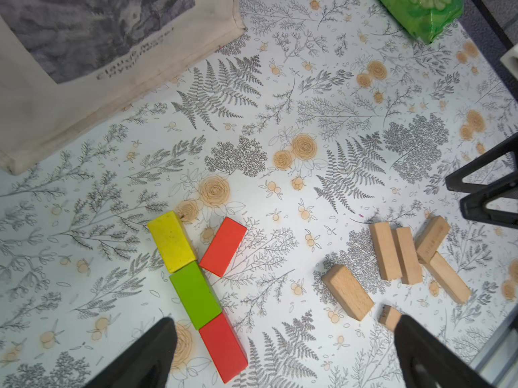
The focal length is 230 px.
Out of the red block at 217,258 and the green crisp bag at 424,17, the one further from the camera is the green crisp bag.
The breadth of the red block at 217,258 is about 0.029m.
The tan block at 351,295 is roughly 0.034m across.
